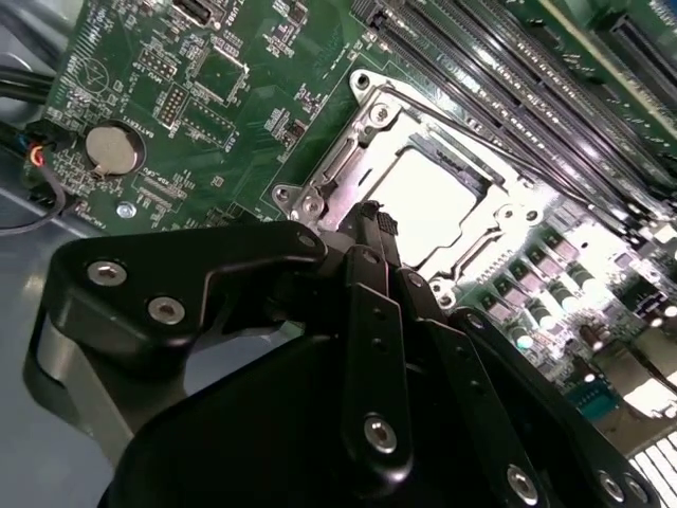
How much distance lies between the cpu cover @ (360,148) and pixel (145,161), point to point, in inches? About 3.5 in
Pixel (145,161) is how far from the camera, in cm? About 17.3 cm
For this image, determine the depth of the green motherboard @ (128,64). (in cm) About 15.6 cm
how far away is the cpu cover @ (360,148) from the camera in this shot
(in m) About 0.164 m
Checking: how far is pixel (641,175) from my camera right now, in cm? About 17.3 cm
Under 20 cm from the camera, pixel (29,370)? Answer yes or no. Yes
